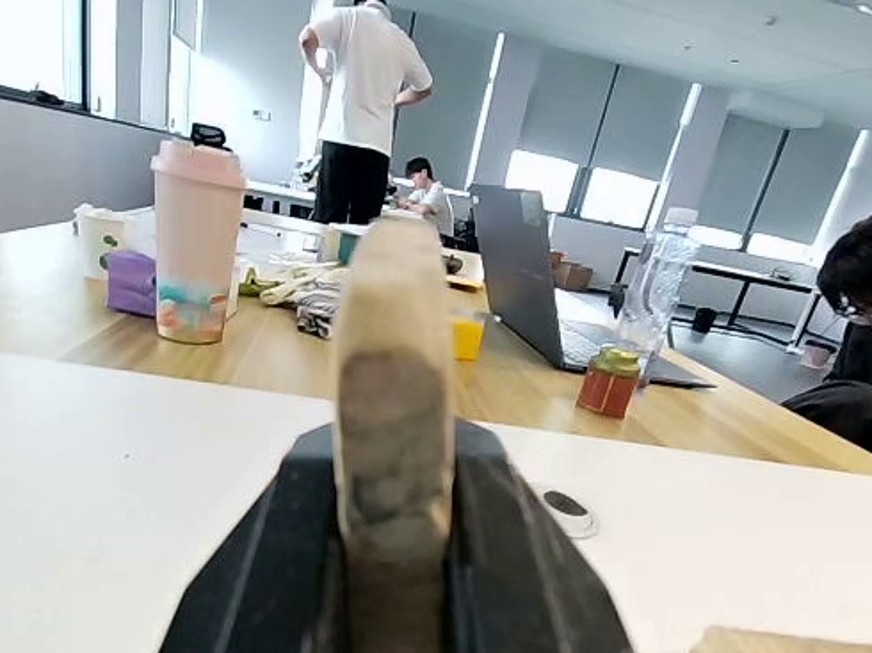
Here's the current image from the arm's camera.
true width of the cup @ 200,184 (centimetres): 7.2
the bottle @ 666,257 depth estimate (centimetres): 62.6
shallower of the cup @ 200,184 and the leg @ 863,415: cup
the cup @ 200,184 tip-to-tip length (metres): 0.179
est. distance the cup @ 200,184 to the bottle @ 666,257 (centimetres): 51.5
